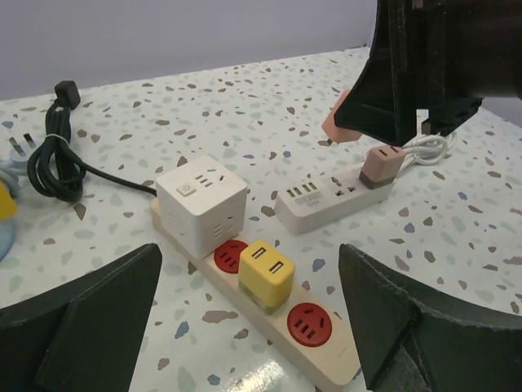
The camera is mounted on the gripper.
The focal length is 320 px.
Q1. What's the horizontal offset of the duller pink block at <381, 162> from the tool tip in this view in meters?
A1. 0.138 m right

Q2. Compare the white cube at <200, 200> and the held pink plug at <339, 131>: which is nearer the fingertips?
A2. the white cube

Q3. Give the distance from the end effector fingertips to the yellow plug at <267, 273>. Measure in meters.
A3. around 0.088 m

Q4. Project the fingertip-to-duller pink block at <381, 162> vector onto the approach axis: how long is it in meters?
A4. around 0.184 m

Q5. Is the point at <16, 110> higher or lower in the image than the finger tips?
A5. higher

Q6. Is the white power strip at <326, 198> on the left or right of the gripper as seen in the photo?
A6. right

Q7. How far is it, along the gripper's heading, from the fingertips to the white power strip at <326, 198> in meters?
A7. around 0.160 m

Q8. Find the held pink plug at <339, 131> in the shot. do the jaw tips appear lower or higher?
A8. lower

